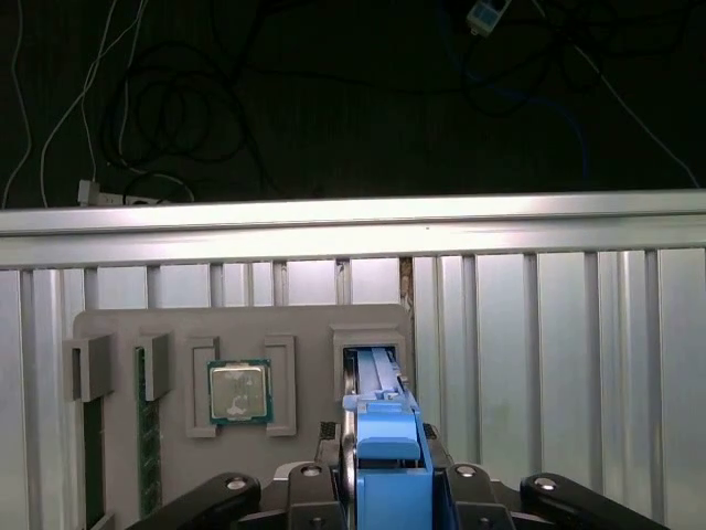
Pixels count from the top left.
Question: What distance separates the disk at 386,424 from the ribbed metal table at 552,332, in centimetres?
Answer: ~18.9 cm.

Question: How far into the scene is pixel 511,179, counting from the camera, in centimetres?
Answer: ~112.6 cm.

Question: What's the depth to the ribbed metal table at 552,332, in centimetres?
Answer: ~28.0 cm.

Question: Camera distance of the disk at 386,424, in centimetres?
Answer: ~13.3 cm.

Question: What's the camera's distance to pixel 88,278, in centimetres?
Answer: ~27.4 cm.

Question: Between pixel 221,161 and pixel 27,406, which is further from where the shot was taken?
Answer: Pixel 221,161.

